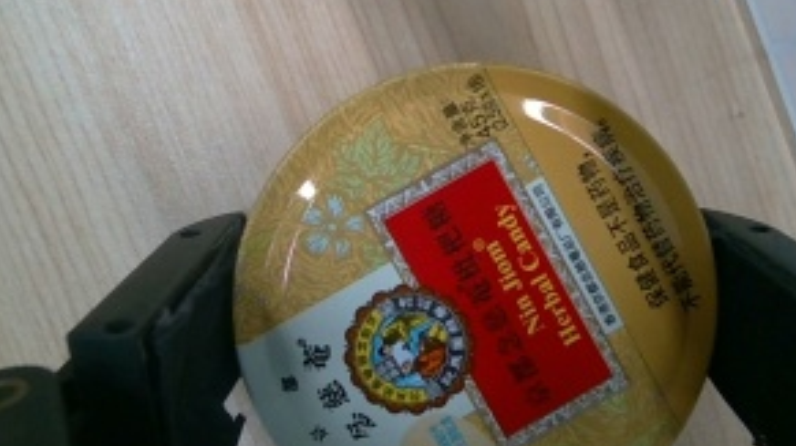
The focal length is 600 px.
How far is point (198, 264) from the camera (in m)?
0.076
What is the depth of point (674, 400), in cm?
8.3
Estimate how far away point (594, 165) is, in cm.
8.5
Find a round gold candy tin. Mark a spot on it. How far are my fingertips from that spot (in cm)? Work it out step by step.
Where the fingertips would meet: at (464, 237), depth ~ 11.2 cm
Round gold candy tin: at (477, 313), depth ~ 8.5 cm
Forward = object depth - fingertip depth = 8.5 - 11.2 = -2.7 cm
Right of the fingertips ~ 0.0 cm
Down from the fingertips ~ 0.9 cm
Total distance = sqrt(forward**2 + right**2 + down**2) = sqrt((-2.7)**2 + 0.0**2 + 0.9**2) = 2.8 cm
